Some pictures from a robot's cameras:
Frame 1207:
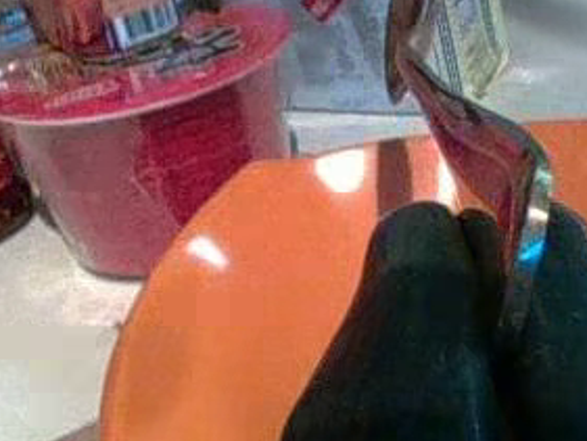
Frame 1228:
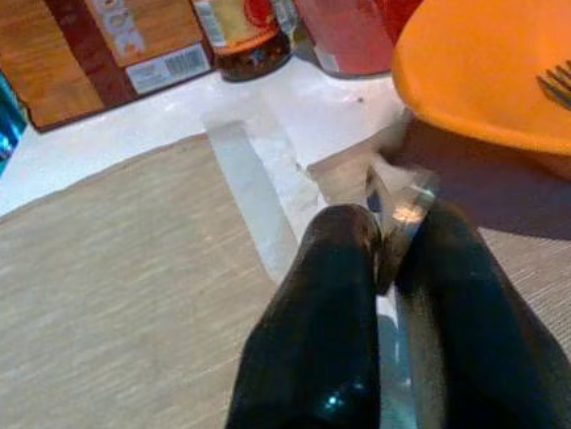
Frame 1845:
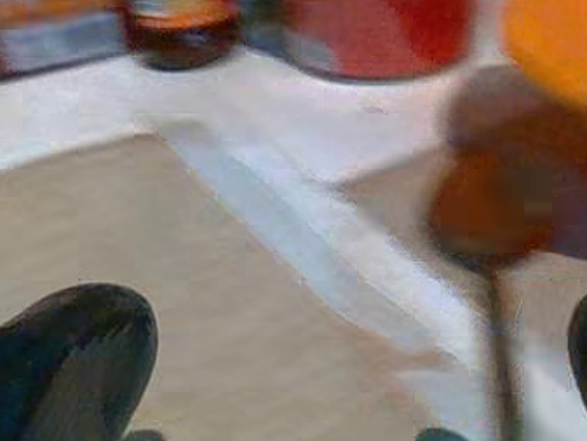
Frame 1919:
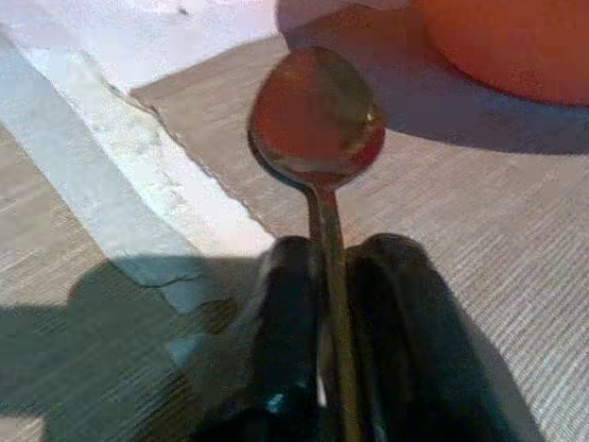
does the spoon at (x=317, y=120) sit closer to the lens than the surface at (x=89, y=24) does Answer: Yes.
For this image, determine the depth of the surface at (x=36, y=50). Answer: It's 17.6 cm away.
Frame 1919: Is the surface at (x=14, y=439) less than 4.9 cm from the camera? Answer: No.
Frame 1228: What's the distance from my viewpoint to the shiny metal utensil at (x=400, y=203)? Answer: It's about 8.8 cm away.
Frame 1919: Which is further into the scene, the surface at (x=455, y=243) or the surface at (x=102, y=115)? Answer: The surface at (x=102, y=115).
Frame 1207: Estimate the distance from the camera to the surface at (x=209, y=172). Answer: It's about 35.2 cm away.
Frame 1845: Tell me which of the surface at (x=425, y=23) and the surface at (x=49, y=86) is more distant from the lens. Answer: The surface at (x=49, y=86) is the farther one.
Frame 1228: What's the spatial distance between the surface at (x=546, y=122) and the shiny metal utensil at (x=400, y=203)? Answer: Best guess: 17.4 cm.
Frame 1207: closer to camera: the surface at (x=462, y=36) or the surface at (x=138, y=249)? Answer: Looks like the surface at (x=138, y=249).
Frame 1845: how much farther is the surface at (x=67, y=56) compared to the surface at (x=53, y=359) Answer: I'd say 35.9 cm.
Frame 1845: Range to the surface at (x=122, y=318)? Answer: 9.1 cm, roughly.
